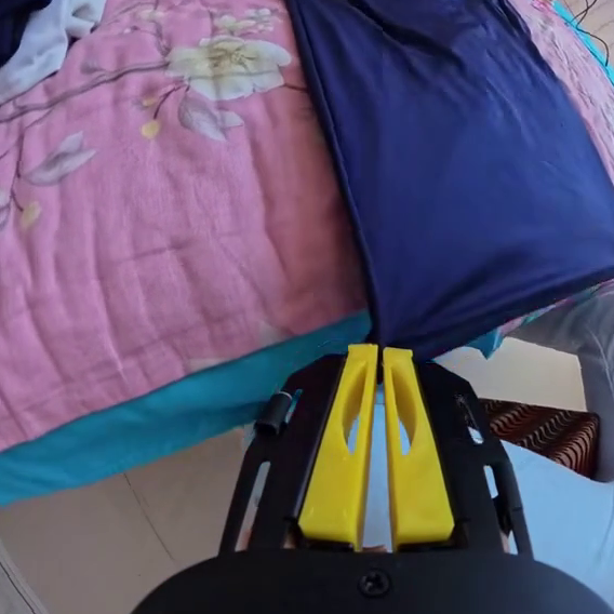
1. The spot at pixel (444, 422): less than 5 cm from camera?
No.
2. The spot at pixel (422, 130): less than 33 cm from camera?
Yes.
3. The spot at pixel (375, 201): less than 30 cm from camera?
Yes.
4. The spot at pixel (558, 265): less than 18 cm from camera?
No.
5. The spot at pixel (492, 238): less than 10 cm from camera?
No.
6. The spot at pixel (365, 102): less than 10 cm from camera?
No.
